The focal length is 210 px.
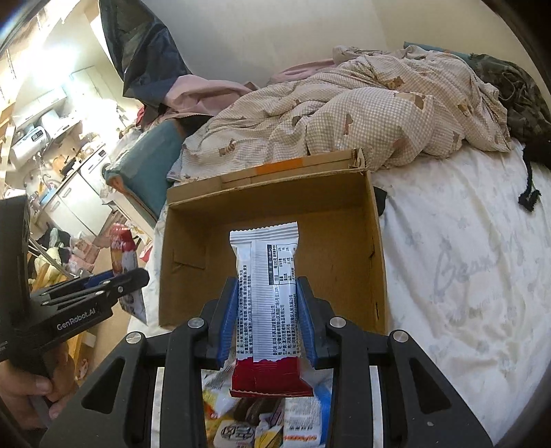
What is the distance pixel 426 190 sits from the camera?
12.47 inches

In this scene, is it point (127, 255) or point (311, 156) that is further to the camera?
point (311, 156)

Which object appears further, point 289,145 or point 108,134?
point 108,134

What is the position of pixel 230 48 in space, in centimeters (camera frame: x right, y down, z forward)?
(-26.4, -131.8, 111.5)

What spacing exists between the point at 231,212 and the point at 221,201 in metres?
0.039

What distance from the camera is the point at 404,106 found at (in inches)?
11.62

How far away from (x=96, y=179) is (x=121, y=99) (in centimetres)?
140.8

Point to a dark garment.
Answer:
[513,90]

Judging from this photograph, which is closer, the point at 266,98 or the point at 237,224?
the point at 237,224

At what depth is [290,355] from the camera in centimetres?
9.3

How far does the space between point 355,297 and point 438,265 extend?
13.7 centimetres

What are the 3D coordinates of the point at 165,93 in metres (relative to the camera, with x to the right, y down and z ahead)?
(-0.459, -0.615, 0.737)

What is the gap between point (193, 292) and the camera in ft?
1.068

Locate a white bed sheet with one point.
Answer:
[465, 262]

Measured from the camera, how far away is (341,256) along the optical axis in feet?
0.938

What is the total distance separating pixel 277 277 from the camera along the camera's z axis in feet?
0.388

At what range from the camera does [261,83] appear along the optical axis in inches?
51.85

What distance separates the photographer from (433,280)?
0.726 ft

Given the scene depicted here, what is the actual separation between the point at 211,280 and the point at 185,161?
1.832 feet
